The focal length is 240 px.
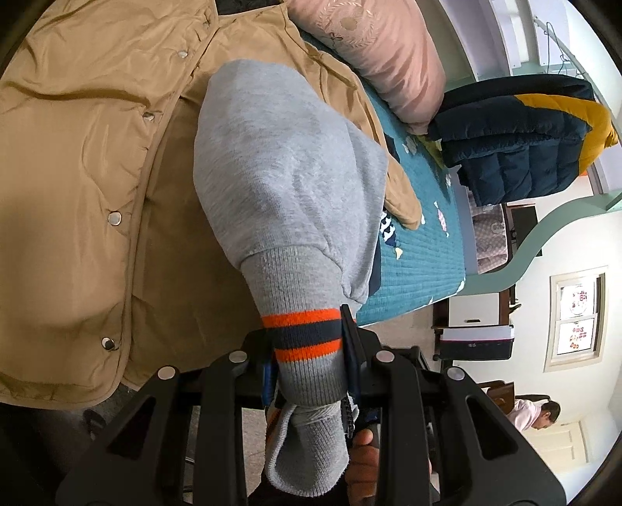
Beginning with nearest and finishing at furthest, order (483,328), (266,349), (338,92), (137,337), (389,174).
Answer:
1. (266,349)
2. (137,337)
3. (338,92)
4. (389,174)
5. (483,328)

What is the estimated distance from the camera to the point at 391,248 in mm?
443

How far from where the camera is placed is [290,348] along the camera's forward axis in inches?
3.28

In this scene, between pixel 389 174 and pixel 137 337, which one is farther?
pixel 389 174

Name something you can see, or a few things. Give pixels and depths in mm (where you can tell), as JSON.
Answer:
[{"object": "person", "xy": [537, 415]}, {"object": "grey sweatshirt", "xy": [288, 164], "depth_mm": 122}, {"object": "pink pillow", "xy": [381, 58], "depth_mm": 381}, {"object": "teal quilted cover", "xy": [424, 249], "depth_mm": 594}, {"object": "tan snap-button jacket", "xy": [78, 156]}]

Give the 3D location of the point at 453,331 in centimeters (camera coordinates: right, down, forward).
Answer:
(128.5, 72.6, 180.2)

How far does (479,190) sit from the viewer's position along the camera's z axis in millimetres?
750

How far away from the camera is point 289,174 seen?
120mm

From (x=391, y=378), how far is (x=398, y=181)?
17.54 inches

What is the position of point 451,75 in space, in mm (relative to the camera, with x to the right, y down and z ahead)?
(787, -982, 896)

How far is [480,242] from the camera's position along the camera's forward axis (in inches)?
40.72

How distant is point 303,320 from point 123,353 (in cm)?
12.9

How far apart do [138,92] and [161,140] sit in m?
0.049

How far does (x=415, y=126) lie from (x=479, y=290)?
2.682 feet

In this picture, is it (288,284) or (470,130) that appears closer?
(288,284)

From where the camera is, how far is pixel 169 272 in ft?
0.482

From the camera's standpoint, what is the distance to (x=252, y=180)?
0.105 metres

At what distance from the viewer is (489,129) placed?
43.5cm
